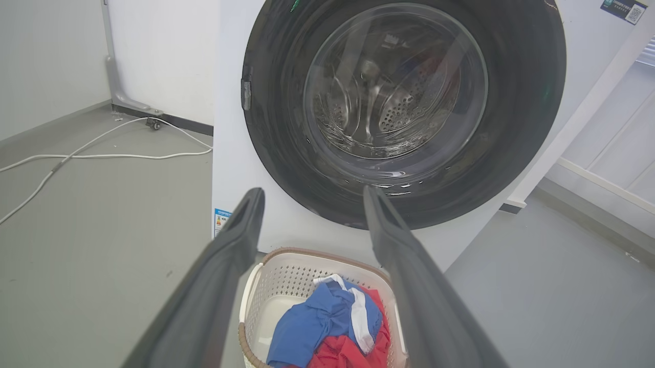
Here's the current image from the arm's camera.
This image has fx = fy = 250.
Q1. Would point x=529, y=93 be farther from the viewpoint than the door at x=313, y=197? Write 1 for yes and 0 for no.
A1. 0

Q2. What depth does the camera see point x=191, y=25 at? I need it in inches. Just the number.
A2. 36.0

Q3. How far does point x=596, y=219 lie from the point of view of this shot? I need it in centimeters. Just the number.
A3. 131.5

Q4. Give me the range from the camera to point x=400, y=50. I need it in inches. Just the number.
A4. 16.4

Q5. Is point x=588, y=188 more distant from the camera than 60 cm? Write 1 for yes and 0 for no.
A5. 1

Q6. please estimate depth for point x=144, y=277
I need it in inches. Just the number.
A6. 22.3

